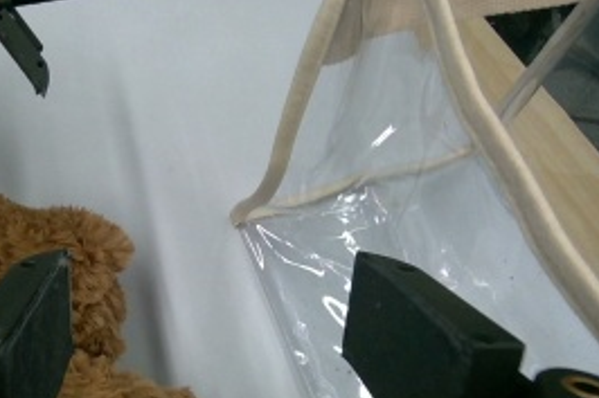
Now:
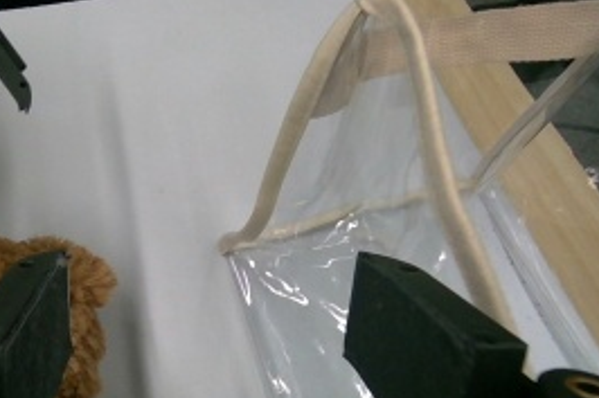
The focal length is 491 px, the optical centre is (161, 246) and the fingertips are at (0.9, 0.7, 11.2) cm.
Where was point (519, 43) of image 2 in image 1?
out of view
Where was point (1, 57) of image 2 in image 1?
[18, 37]
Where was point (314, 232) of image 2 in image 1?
[324, 200]
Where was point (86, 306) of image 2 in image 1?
[107, 267]
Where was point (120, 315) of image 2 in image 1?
[138, 280]
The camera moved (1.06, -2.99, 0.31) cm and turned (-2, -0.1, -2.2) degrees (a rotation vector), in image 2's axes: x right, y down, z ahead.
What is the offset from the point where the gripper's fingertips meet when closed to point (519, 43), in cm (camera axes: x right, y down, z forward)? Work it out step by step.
In image 1: out of view, so can't triangulate
Depth: about 23.4 cm
Right of the camera: about 17.2 cm
Down from the camera: about -9.8 cm
Offset = (right, down, depth) - fingertips = (17.2, -9.8, 23.4) - (0.9, 0.7, 11.2) = (16.3, -10.5, 12.2) cm
Would the fingertips close on that exact spot? no
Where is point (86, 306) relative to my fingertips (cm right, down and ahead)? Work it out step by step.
In image 1: (107, 267)
Lens distortion: small
Without the rotation = (107, 267) rotated by (2, 0.1, 2.2) degrees = (107, 248)
Parallax in y = 248 - 306 = -58 px
Pixels from centre = 248 - 246 = 2 px
Depth = (focal length * move down - pixels from centre * move ahead) / parallax = (491 * (-2.99) - 2 * 0.31) / (-58) = (-1468.09 - 0.62) / (-58) = -1468.71 / (-58) = 25.3 cm
Right of the camera = (x - centre x) * depth / focal length = (86 - 161) * 25.3 / 491 = -3.9 cm
Down from the camera = (y - centre y) * depth / focal length = (306 - 246) * 25.3 / 491 = 3.1 cm
Offset = (right, down, depth) - fingertips = (-3.9, 3.1, 25.3) - (0.9, 0.7, 11.2) = (-4.8, 2.4, 14.1) cm
Would the fingertips close on that exact spot? no
